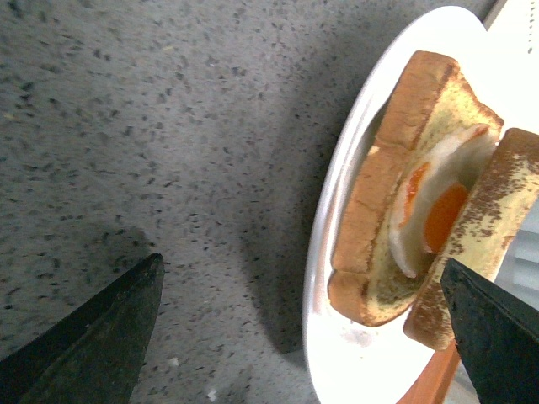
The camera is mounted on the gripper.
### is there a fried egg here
Yes.

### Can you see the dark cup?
No.

